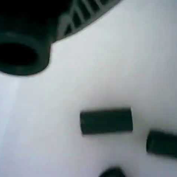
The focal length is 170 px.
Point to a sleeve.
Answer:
(14,53)

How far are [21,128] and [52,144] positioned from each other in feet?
0.17

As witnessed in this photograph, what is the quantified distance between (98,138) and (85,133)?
29 mm

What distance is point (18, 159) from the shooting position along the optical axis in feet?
0.80

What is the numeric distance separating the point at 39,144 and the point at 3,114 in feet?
0.23

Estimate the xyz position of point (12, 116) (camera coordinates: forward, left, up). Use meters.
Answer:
(0.253, 0.114, -0.041)

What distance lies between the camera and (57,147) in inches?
9.97

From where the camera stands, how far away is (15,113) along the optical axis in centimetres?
25.4

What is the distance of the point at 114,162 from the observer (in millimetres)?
259

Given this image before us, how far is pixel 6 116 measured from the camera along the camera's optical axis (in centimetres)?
25.1

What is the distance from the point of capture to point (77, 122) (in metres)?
0.26

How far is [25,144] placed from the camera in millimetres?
249

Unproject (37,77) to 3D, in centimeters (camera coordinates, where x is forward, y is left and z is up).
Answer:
(26.7, 8.2, 1.7)

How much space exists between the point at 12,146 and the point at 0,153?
0.061ft

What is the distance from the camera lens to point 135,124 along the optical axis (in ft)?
0.89
